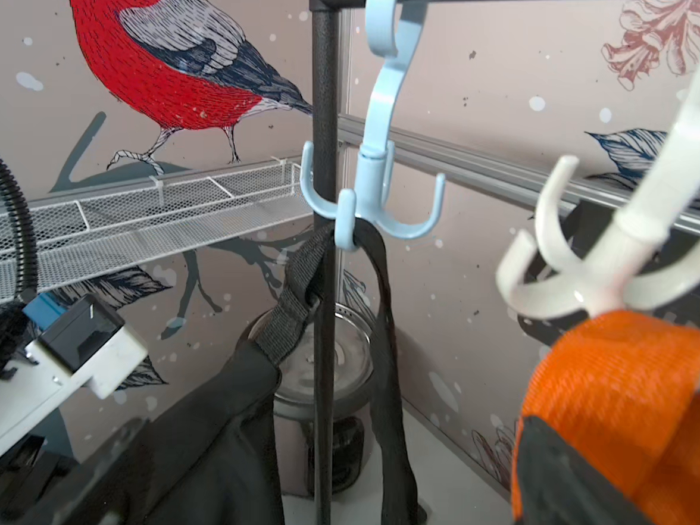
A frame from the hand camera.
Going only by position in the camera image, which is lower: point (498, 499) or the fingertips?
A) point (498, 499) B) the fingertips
A
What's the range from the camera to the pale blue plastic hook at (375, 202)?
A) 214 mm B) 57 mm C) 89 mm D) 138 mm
A
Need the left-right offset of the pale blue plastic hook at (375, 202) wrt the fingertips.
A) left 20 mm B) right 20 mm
B
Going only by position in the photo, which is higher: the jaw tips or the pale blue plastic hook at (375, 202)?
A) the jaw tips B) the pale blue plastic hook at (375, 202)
B
